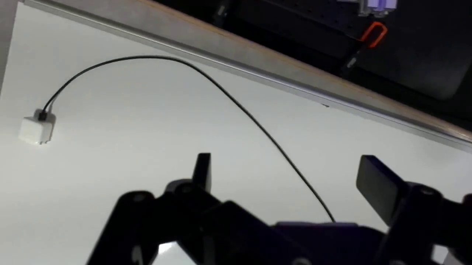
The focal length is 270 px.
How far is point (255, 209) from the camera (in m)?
0.51
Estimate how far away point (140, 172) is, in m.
0.53
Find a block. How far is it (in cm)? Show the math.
Location: (35, 130)
Opposite edges: (33, 144), (38, 120)
Span in the image = sqrt((38 - 33)^2 + (144 - 120)^2) = 25 px
Actual span ≈ 4.8 cm
Distance = focal length * actual span / span in the image = 270 * 4.8 / 25 = 51.8 cm
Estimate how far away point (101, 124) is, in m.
0.52
